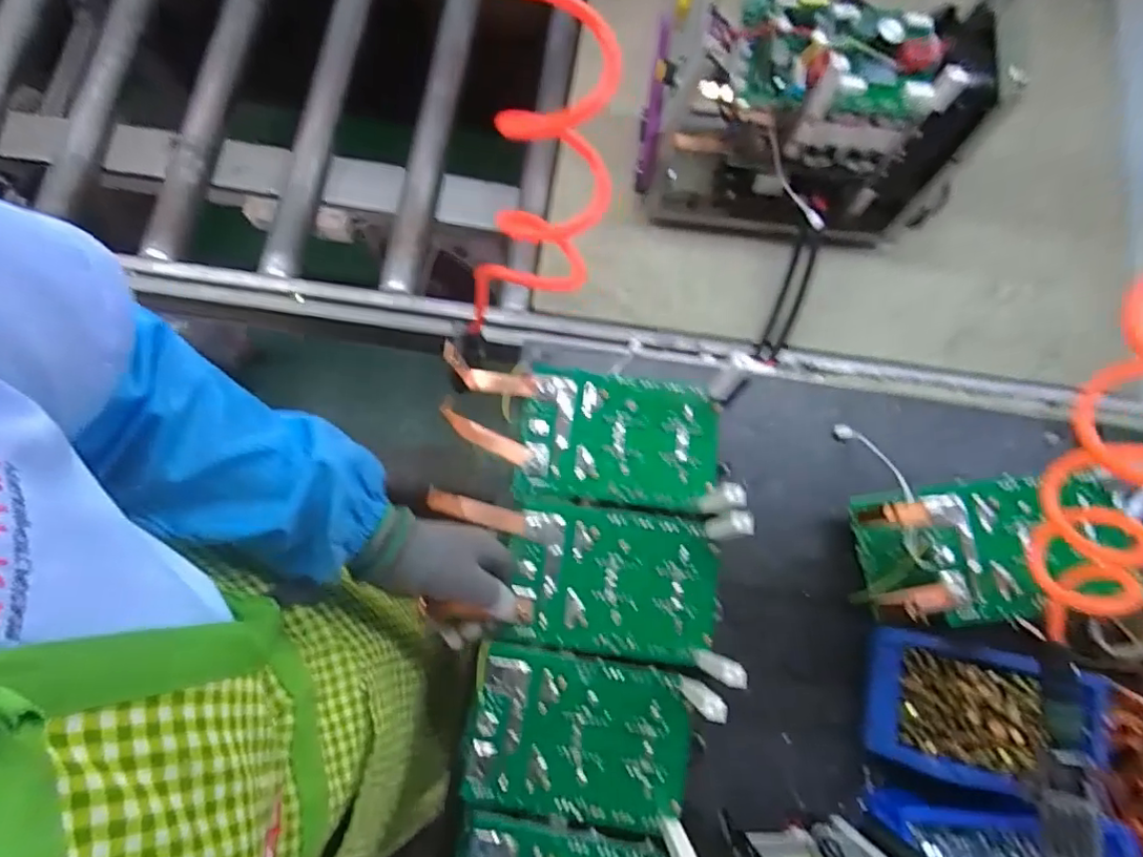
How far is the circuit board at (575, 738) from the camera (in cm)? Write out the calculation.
Opposite edges: (467, 725), (688, 762)
Physical size ≈ 17.2 cm
Size in the image = √((688 - 467)² + (762 - 725)²) = 224 px
Focal length ≈ 600 px
Distance = focal length · physical size / size in the image = 600 · 17.2 / 224 = 46.1 cm
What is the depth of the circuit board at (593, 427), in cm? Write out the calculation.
Opposite edges: (443, 408), (718, 460)
Physical size ≈ 24.0 cm
Size in the image = √((718 - 443)² + (460 - 408)²) = 280 px
Distance = focal length · physical size / size in the image = 600 · 24.0 / 280 = 51.4 cm
